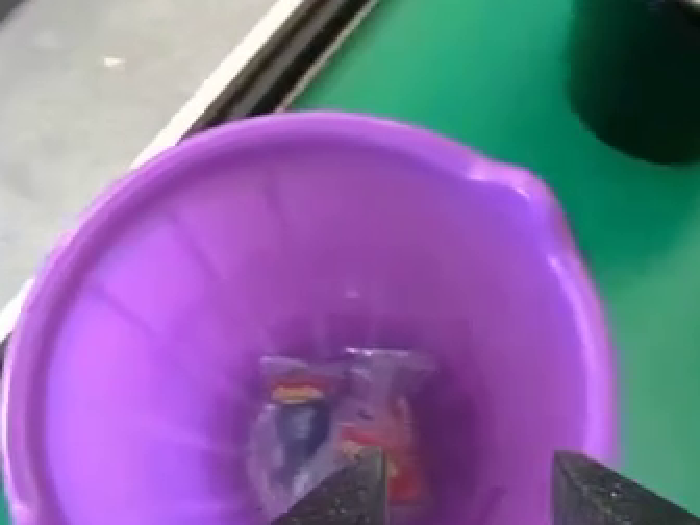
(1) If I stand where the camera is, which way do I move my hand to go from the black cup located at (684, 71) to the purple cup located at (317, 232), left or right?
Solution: left
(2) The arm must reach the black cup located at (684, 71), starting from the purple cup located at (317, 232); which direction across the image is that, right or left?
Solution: right
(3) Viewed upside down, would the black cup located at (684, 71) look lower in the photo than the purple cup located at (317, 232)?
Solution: yes
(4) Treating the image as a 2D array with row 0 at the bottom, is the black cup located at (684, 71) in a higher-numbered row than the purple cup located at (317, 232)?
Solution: yes
